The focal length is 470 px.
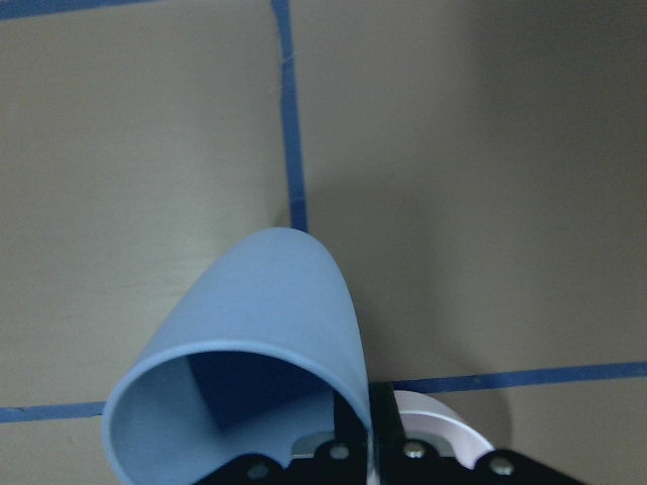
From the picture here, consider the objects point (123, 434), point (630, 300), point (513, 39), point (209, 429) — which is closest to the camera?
point (123, 434)

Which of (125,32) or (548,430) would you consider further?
(548,430)

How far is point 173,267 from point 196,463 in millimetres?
147

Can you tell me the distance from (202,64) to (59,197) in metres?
0.115

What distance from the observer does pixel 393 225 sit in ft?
0.889

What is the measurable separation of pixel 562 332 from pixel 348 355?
0.640ft

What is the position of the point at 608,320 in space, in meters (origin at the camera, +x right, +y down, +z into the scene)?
(0.167, 0.045, 0.277)

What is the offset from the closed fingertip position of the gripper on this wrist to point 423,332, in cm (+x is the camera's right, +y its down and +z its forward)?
(4.6, -0.4, 12.2)

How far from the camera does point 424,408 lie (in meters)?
0.249

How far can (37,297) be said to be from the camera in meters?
0.285

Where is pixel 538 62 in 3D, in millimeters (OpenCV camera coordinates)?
(114, -98, 252)

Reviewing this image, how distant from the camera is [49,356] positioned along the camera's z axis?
292 millimetres

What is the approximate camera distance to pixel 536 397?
28.7 cm

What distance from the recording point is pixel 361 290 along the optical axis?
0.278 metres

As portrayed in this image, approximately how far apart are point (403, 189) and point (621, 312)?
0.488ft

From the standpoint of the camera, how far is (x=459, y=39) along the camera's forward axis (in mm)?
251

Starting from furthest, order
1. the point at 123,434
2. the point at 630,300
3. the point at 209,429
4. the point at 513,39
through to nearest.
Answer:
the point at 630,300
the point at 513,39
the point at 209,429
the point at 123,434

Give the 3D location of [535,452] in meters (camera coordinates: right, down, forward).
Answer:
(0.131, 0.131, 0.294)

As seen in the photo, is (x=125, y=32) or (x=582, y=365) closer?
(x=125, y=32)

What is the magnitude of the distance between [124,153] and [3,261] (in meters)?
0.102

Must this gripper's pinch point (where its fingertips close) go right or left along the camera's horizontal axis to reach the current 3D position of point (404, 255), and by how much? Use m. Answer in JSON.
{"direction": "right", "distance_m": 0.034}

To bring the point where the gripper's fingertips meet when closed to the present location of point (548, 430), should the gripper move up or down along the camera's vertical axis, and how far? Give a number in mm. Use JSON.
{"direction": "down", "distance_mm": 59}

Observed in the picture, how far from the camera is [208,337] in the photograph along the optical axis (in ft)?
0.387

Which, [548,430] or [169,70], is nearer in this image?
[169,70]

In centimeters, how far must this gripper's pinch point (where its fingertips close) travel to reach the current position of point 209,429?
5.4

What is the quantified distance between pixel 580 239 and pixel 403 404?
0.453 feet

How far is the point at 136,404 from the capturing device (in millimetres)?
139
